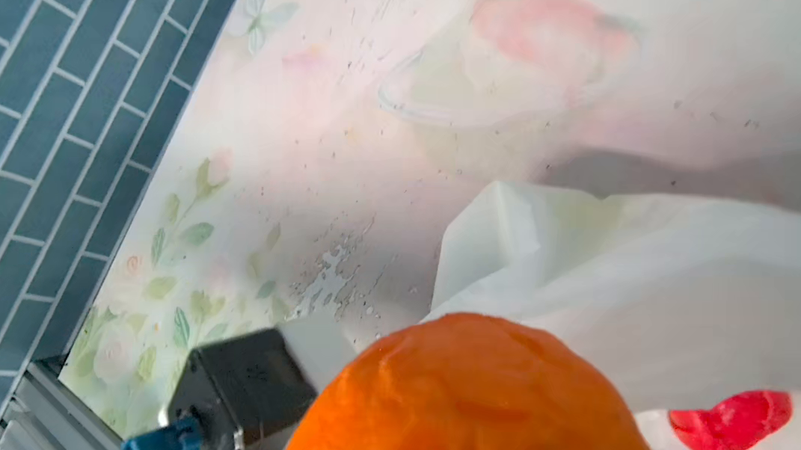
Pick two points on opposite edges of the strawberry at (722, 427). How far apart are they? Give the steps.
Real size ≈ 7.2 cm
Edges: (678, 438), (793, 410)
Size in the image = √((793 − 678)² + (438 − 410)²) = 118 px
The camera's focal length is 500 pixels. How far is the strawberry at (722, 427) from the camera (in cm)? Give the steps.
Depth = focal length × real size ÷ size in the image = 500 × 7.2 ÷ 118 = 30.5 cm
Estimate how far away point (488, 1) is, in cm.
53.5
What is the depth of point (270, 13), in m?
0.675
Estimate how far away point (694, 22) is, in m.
0.437
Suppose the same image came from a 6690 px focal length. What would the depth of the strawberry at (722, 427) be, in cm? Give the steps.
Depth = focal length × real size ÷ size in the image = 6690 × 7.2 ÷ 118 = 408.2 cm
